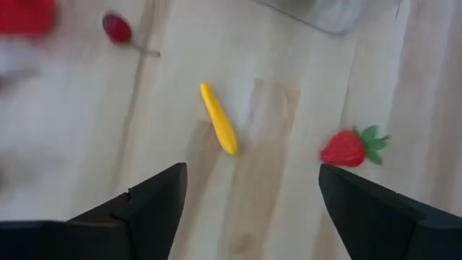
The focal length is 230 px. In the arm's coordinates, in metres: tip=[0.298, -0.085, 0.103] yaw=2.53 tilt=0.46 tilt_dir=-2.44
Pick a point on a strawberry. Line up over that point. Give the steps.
Strawberry: pixel (351, 146)
Where the gripper would land: (230, 164)
Error right in the picture ≈ 0.097 m
Error up in the picture ≈ 0.015 m
Picture right, in the arm's axes = (cos(yaw), sin(yaw)) = (cos(2.53), sin(2.53)) = (-0.819, 0.574)
Picture up, in the arm's axes = (-sin(yaw), cos(yaw)) = (-0.574, -0.819)
Move = error right · picture right + error up · picture up = 0.097 · (-0.819, 0.574) + 0.015 · (-0.574, -0.819) = (-0.088, 0.043) m
Target = tip + move = (0.298, -0.085) + (-0.088, 0.043) = (0.210, -0.042) m
Length of the move = √((-0.088)² + 0.043²) = 0.098 m
Already lined up (within 0.02 m)? 0.098 ≥ 0.02, so no
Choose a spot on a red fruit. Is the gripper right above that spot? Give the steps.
Red fruit: pixel (116, 26)
Where the gripper would land: (230, 164)
Error right in the picture ≈ -0.096 m
Error up in the picture ≈ 0.112 m
Picture right, in the arm's axes = (cos(yaw), sin(yaw)) = (cos(2.53), sin(2.53)) = (-0.819, 0.574)
Picture up, in the arm's axes = (-sin(yaw), cos(yaw)) = (-0.574, -0.819)
Move = error right · picture right + error up · picture up = -0.096 · (-0.819, 0.574) + 0.112 · (-0.574, -0.819) = (0.014, -0.147) m
Target = tip + move = (0.298, -0.085) + (0.014, -0.147) = (0.312, -0.232) m
Length of the move = √(0.014² + (-0.147)²) = 0.148 m
Lined up (within 0.02 m)? 0.148 ≥ 0.02, so no
